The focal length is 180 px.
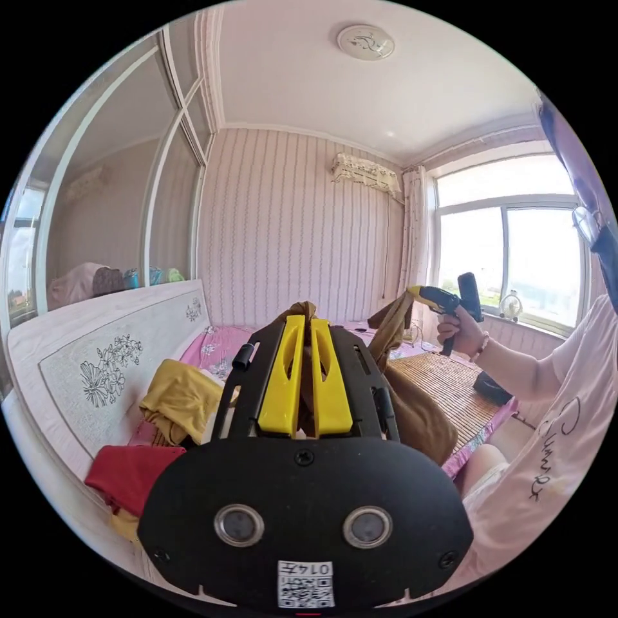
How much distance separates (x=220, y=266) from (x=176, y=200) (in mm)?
1085

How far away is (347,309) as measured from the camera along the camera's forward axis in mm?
2554

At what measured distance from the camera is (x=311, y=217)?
213.6cm

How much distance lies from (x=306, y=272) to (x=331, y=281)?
35.9cm

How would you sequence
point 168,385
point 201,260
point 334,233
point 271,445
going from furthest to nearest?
point 334,233 → point 201,260 → point 168,385 → point 271,445

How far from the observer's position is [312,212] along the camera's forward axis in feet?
6.96

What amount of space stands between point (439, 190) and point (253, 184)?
3.04m

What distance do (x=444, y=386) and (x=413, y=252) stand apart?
7.002 feet

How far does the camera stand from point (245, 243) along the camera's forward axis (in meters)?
1.99

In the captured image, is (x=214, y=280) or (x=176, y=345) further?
(x=214, y=280)

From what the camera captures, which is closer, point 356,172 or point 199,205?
point 199,205

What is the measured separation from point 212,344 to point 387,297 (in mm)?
2464

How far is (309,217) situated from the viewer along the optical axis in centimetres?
212.7

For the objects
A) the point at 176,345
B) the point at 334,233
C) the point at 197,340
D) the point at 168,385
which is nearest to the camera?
the point at 168,385

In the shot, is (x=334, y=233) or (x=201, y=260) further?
(x=334, y=233)

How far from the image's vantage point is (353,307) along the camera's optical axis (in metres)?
2.58

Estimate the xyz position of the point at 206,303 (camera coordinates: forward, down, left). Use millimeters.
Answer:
(2000, -150, 1278)

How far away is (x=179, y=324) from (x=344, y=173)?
260.3cm

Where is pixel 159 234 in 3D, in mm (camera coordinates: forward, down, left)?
(1630, -998, 1868)

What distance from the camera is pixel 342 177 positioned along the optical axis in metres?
2.04

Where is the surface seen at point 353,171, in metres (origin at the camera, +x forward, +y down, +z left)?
(2.001, -1.988, -0.579)

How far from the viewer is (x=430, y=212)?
2.28m

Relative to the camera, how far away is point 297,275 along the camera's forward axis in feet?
7.41
